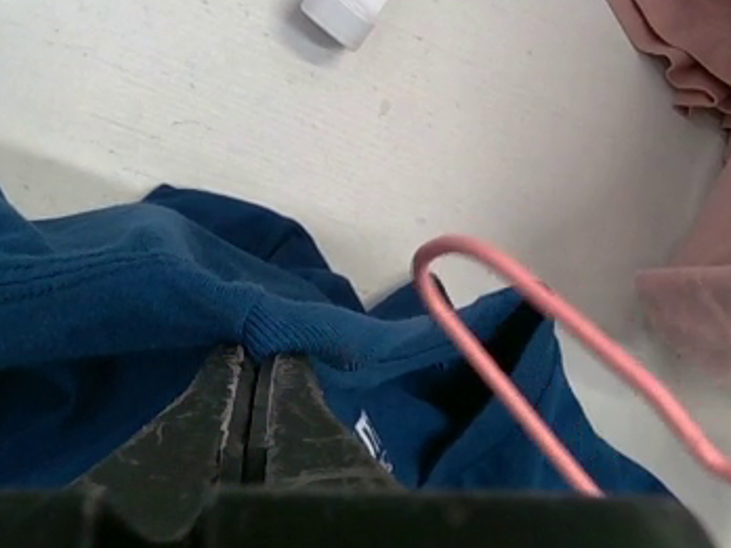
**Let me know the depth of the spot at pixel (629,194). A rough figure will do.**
~43 centimetres

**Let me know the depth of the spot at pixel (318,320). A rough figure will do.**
~14 centimetres

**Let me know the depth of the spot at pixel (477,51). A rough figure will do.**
~40 centimetres

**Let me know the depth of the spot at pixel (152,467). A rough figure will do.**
~9 centimetres

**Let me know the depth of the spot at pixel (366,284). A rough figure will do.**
~36 centimetres

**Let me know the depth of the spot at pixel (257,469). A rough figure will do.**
~9 centimetres

